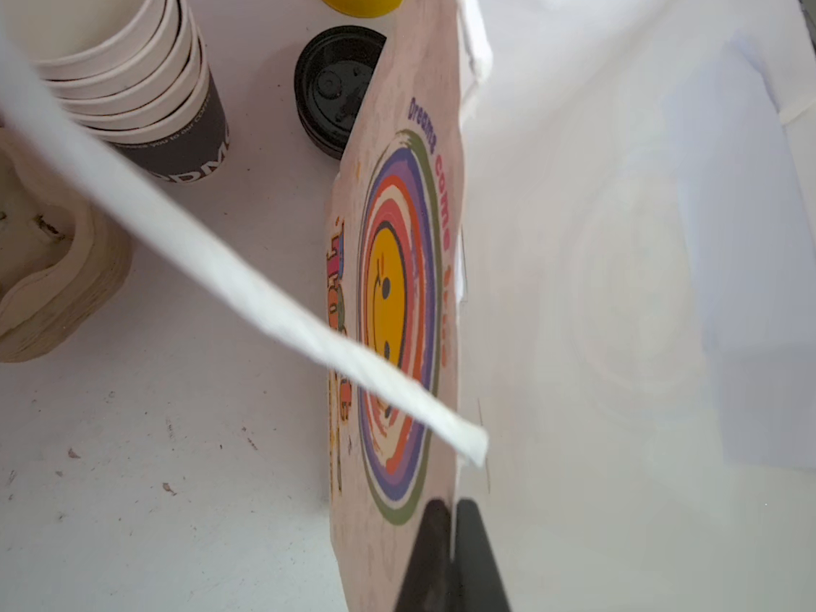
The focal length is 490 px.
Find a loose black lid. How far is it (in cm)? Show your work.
Position in the image: (341, 85)
Edge pixels: (308, 137), (351, 25)
Span in pixels = sqrt((351 - 308)**2 + (137 - 25)**2) = 120 px
Actual span ~ 8.4 cm
Depth = focal length * actual span / span in pixels = 490 * 8.4 / 120 = 34.3 cm
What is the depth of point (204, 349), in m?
0.34
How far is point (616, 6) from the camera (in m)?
0.18
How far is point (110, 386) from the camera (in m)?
0.33
